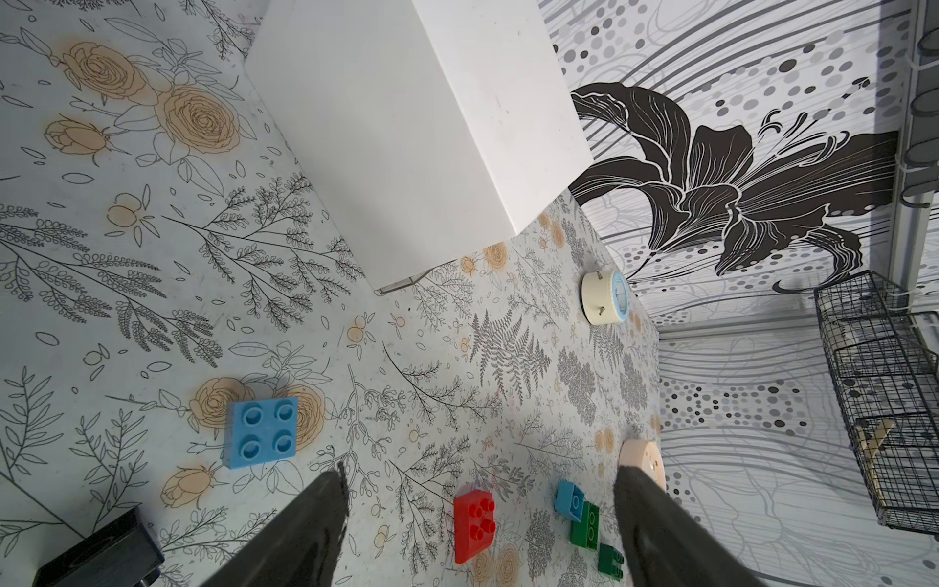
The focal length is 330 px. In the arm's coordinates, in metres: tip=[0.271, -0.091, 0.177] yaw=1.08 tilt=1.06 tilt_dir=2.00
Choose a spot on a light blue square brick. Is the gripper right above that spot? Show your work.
Light blue square brick: at (261, 432)
Where the gripper would land: (288, 444)
Gap right in the picture ≈ -0.014 m
Gap up in the picture ≈ 0.007 m
Picture right, in the arm's axes = (cos(yaw), sin(yaw)) = (cos(1.08), sin(1.08)) = (0.471, 0.882)
Picture up, in the arm's axes = (-sin(yaw), cos(yaw)) = (-0.882, 0.471)
Move = gap right * picture right + gap up * picture up = -0.014 * (0.471, 0.882) + 0.007 * (-0.882, 0.471) = (-0.013, -0.009) m
New position = tip + move = (0.271, -0.091) + (-0.013, -0.009) = (0.258, -0.100) m
Length of the move = sqrt((-0.013)^2 + (-0.009)^2) = 0.016 m
Lined up (within 0.02 m)? 0.016 < 0.02, so yes
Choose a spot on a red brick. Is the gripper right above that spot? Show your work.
Red brick: at (475, 523)
Where the gripper would land: (288, 444)
Gap right in the picture ≈ 0.164 m
Gap up in the picture ≈ -0.071 m
Picture right, in the arm's axes = (cos(yaw), sin(yaw)) = (cos(1.08), sin(1.08)) = (0.471, 0.882)
Picture up, in the arm's axes = (-sin(yaw), cos(yaw)) = (-0.882, 0.471)
Move = gap right * picture right + gap up * picture up = 0.164 * (0.471, 0.882) + (-0.071) * (-0.882, 0.471) = (0.140, 0.111) m
New position = tip + move = (0.271, -0.091) + (0.140, 0.111) = (0.411, 0.020) m
Length of the move = sqrt(0.140^2 + 0.111^2) = 0.179 m
Lined up (within 0.02 m)? 0.179 >= 0.02, so no
